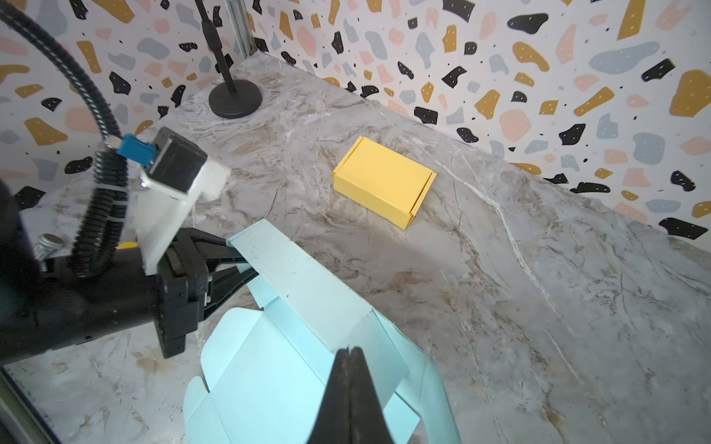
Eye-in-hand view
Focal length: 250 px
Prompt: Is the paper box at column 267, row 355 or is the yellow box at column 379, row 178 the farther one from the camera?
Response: yellow box

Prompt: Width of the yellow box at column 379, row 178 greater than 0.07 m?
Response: yes

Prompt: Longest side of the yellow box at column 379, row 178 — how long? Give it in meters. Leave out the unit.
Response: 0.155

